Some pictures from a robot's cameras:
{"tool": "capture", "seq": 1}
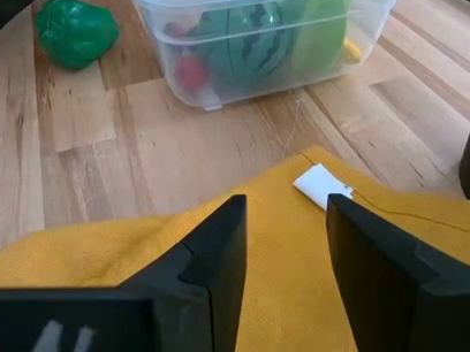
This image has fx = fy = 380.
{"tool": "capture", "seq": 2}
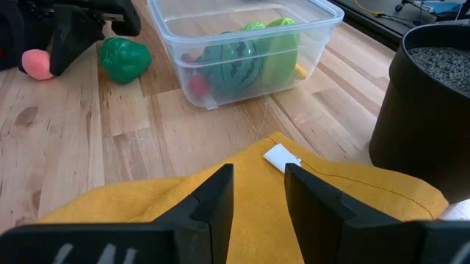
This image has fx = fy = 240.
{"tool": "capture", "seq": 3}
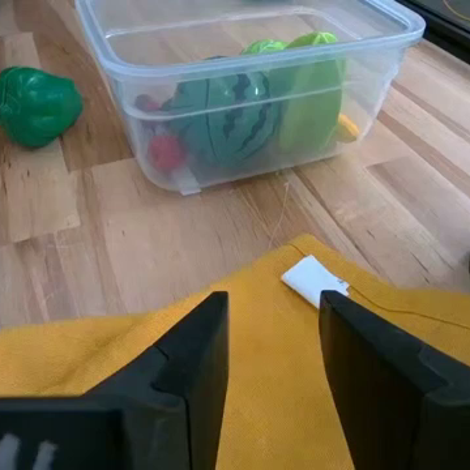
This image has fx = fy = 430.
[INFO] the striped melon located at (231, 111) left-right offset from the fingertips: left by 13 mm
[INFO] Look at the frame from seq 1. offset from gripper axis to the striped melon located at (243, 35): left by 17 mm, up by 40 mm
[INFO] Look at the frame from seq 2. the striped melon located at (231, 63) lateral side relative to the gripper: left
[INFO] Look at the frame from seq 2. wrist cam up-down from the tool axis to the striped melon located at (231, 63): up by 39 mm
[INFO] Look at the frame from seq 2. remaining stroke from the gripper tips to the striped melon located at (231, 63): 128 mm
